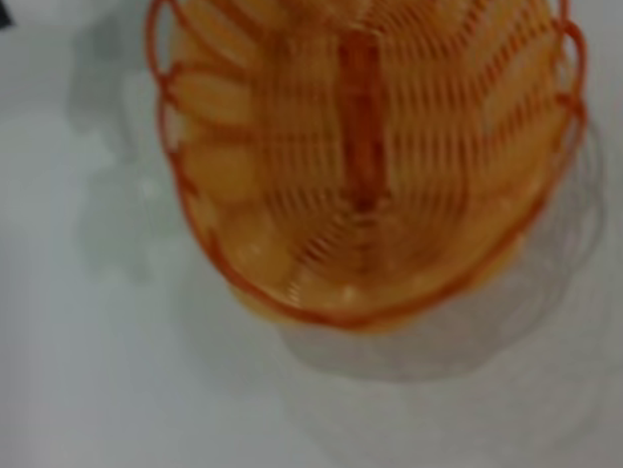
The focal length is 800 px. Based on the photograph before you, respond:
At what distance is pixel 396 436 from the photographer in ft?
0.828

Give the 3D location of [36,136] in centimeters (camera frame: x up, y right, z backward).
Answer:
(3.9, -10.9, -32.0)

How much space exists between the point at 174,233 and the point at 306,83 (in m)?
0.073

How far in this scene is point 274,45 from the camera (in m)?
0.301

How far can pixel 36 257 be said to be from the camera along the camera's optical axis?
29.4 centimetres

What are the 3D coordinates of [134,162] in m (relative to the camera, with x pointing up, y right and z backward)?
(0.027, -0.068, -0.310)

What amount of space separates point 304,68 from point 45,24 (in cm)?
12.6

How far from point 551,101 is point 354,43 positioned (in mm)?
85

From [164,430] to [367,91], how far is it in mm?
137

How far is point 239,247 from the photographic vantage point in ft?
0.812

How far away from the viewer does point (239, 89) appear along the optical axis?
287 millimetres

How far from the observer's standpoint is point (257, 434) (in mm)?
257

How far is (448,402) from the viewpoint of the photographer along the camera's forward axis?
256 mm

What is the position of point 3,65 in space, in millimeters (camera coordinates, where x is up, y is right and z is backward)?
(70, -129, -339)

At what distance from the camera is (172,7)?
0.893ft

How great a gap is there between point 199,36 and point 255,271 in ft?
0.294

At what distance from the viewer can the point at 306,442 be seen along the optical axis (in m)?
0.254

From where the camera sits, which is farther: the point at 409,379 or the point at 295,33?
the point at 295,33

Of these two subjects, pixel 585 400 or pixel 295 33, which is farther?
pixel 295 33
